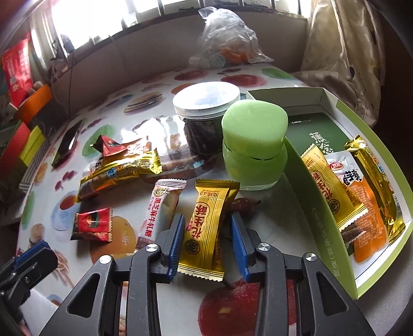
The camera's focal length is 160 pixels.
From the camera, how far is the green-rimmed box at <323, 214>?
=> 3.5 inches
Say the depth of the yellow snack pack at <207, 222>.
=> 4.3 inches
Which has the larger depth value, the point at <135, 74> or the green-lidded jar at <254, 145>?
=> The point at <135, 74>
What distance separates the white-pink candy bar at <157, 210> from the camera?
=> 4.8 inches
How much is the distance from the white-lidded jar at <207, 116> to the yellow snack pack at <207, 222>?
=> 3.5 inches
